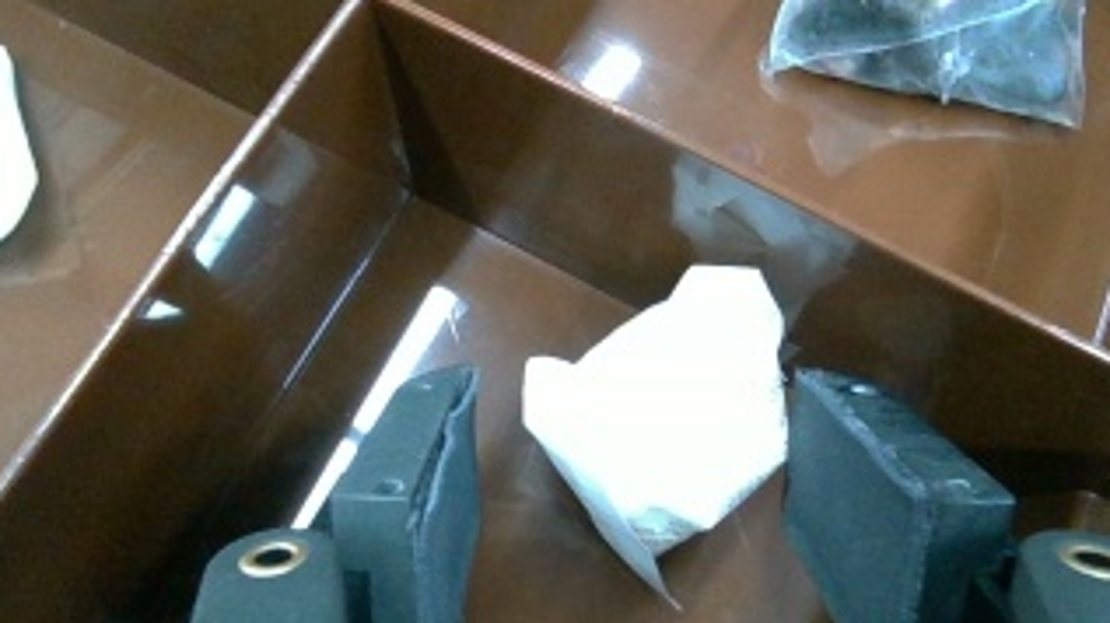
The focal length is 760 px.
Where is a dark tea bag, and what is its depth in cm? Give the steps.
Pixel: (936, 26)
Opposite edges: (772, 37), (1084, 47)
Size in the image = √((1084 − 772)² + (47 − 37)²) = 312 px
Actual size ≈ 5.3 cm
Distance from the camera = focal length × actual size ÷ size in the image = 760 × 5.3 ÷ 312 = 12.9 cm
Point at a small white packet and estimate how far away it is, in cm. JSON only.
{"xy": [667, 421], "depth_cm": 9.5}
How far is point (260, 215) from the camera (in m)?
0.091
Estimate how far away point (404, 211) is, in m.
0.132
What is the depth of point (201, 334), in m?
0.092
